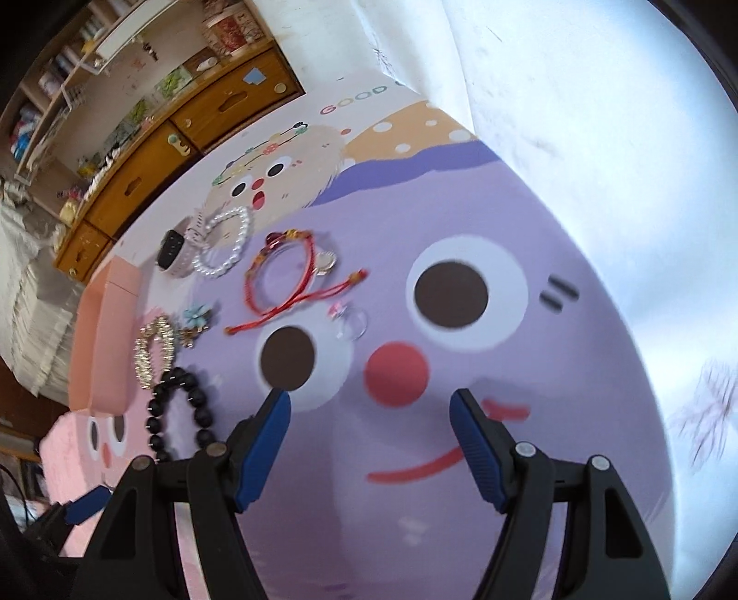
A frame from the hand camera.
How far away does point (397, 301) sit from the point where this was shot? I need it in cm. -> Depth: 15.3 cm.
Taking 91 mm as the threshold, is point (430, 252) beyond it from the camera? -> Yes.
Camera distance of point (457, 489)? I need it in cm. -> Roughly 11.2 cm.
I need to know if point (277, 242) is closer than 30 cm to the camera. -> Yes.
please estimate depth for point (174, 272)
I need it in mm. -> 209 mm or so.
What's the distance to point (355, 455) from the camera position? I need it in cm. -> 13.1 cm, roughly.
